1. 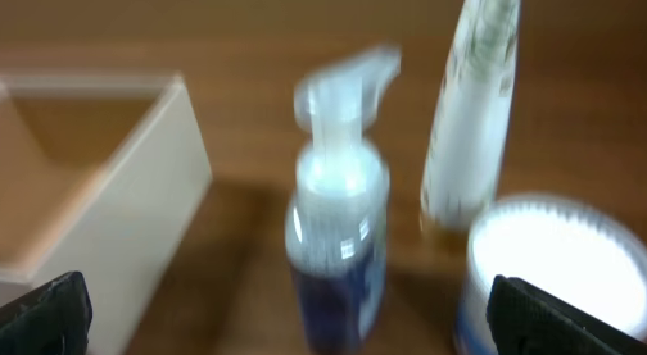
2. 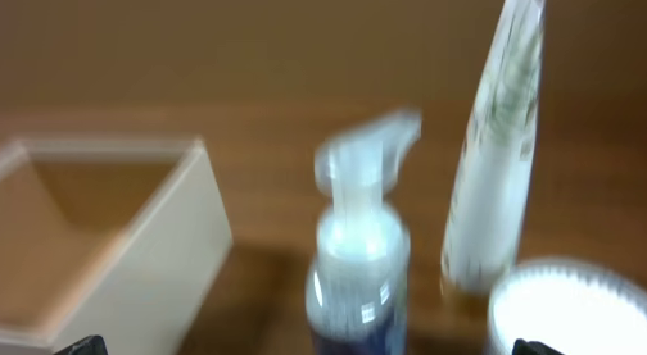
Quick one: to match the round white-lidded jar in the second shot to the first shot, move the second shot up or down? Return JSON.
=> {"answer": "up"}
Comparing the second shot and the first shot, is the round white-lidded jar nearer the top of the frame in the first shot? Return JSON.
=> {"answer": "yes"}
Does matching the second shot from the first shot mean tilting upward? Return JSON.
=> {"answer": "yes"}
